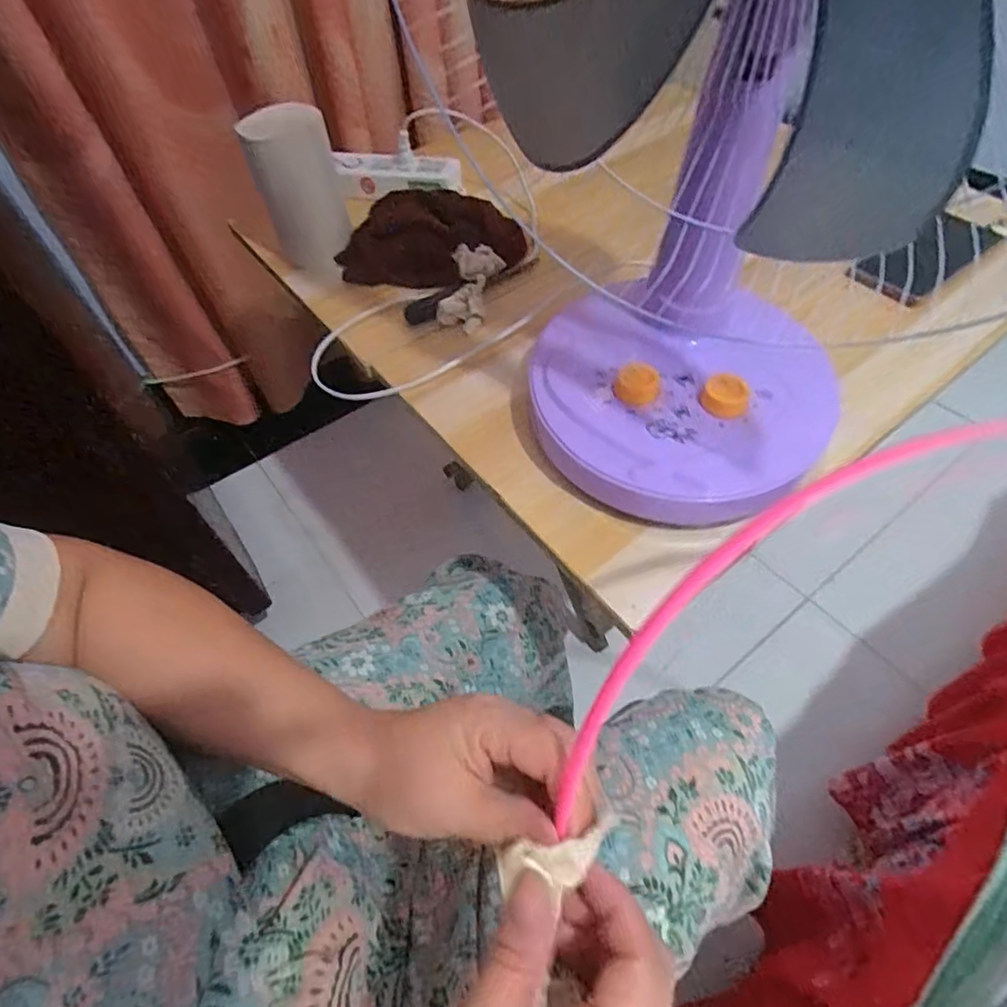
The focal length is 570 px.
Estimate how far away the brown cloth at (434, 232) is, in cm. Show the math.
Edges: (336, 256), (527, 255)
Actual size ≈ 20.5 cm
Size in the image = √((527 − 336)² + (256 − 255)²) = 191 px
Distance = focal length × actual size / size in the image = 570 × 20.5 / 191 = 61.2 cm
